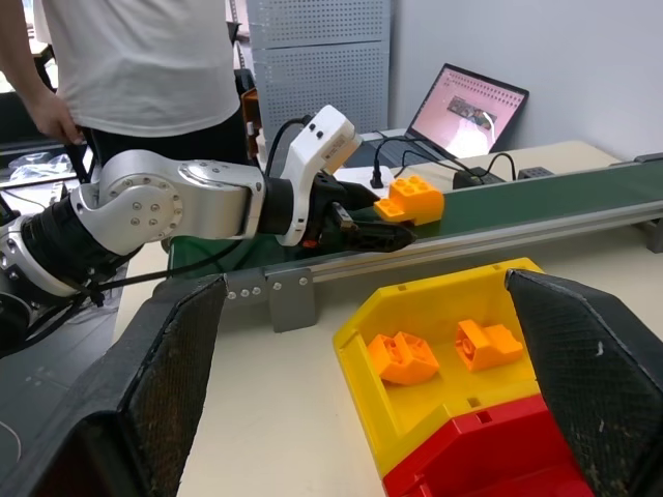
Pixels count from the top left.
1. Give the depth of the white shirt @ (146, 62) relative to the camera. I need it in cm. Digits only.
79.1
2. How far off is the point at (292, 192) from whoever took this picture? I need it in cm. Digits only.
32.0
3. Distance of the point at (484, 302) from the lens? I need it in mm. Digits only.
345
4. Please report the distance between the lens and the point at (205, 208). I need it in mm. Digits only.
291
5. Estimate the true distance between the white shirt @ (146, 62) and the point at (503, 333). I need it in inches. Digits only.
31.5
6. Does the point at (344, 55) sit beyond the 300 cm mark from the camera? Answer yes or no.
No.
